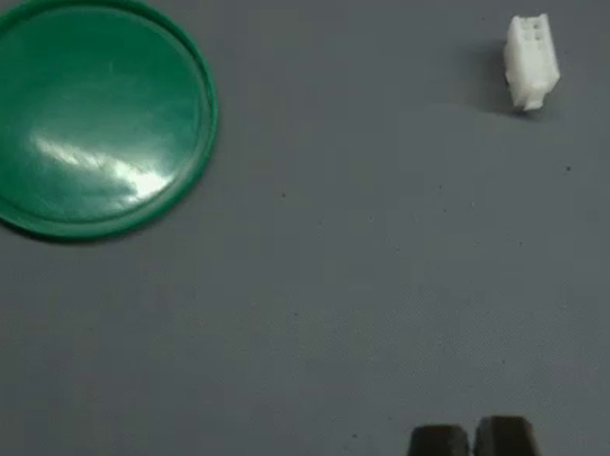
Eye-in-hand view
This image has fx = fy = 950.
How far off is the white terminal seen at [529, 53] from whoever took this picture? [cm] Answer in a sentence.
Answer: Measured from the camera, the white terminal seen at [529, 53] is 32.7 cm away.
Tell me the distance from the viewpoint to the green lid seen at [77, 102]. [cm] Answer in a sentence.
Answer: The depth of the green lid seen at [77, 102] is 32.1 cm.
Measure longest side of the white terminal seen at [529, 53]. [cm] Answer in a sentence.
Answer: The object referred to as the white terminal seen at [529, 53] is roughly 3.1 cm long.
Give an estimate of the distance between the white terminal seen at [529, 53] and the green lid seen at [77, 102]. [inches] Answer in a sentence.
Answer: The green lid seen at [77, 102] lies at a distance from the white terminal seen at [529, 53] of about 6.0 in.
